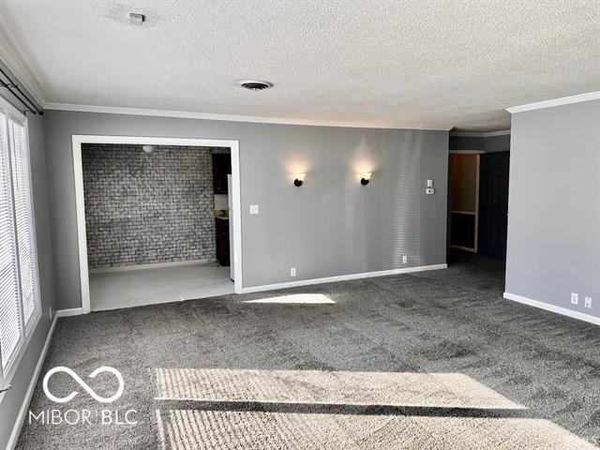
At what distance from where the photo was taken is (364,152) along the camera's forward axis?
249 inches

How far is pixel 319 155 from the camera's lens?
6008mm

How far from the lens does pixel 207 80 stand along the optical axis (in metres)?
3.48

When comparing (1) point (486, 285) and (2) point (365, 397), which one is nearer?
(2) point (365, 397)

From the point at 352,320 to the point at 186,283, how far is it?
2.92 metres

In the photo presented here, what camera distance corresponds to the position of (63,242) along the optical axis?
473cm

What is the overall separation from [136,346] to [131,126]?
260 cm

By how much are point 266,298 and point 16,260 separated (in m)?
3.04

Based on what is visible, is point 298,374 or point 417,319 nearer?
point 298,374

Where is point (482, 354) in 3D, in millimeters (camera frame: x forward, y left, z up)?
(3613, -1604, -1142)

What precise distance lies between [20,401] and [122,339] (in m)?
1.39

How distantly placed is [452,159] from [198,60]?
726cm

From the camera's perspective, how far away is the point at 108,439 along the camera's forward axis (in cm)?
248

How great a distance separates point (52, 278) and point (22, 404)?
210 cm

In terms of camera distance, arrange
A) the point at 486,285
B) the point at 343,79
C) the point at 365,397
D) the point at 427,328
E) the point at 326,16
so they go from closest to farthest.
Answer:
the point at 326,16 → the point at 365,397 → the point at 343,79 → the point at 427,328 → the point at 486,285

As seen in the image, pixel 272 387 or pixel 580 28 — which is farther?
pixel 272 387

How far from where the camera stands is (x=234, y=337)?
408cm

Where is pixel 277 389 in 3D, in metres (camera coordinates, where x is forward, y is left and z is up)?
(3.04, 0.17, -1.22)

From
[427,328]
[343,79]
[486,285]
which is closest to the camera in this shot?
[343,79]

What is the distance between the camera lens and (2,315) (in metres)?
2.46

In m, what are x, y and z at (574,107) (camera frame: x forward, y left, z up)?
(4.42, -2.95, 1.27)

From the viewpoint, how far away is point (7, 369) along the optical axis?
2.44 metres

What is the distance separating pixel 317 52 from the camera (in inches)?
109
